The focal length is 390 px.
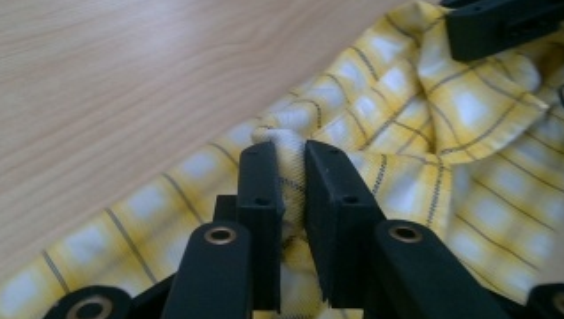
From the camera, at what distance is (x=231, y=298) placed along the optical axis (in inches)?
2.20

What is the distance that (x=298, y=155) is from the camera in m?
0.127

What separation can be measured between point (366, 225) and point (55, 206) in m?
0.166

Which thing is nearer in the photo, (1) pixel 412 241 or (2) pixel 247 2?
(1) pixel 412 241

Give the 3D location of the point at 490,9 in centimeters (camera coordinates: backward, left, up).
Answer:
(-15.8, -8.2, 5.9)

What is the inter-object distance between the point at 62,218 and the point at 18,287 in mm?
40

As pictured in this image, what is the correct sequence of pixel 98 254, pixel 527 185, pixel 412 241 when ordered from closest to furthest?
pixel 412 241, pixel 98 254, pixel 527 185

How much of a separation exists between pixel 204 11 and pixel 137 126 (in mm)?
121

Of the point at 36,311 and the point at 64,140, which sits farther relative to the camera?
the point at 64,140

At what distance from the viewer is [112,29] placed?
262mm

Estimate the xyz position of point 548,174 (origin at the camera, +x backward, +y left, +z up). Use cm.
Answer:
(-23.7, -15.4, -0.9)

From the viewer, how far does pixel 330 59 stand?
10.96 inches

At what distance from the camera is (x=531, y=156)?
23.9 centimetres

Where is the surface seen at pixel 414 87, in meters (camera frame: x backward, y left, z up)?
(-0.234, -0.077, 0.043)

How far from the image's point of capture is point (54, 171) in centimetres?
19.3

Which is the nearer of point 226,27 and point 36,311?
point 36,311

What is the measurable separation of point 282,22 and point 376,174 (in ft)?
0.564

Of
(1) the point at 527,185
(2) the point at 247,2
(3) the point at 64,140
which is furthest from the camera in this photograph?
(2) the point at 247,2

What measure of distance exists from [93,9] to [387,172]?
24.1 centimetres

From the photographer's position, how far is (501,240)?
0.674ft

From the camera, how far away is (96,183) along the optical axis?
193 millimetres

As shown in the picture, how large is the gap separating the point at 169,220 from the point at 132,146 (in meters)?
0.057

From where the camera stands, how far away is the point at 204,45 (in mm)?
267
